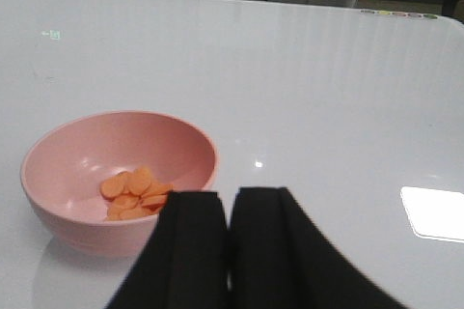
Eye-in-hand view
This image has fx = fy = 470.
1. The pink bowl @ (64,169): nearer than 49 centimeters to the end effector's fingertips? True or false?
true
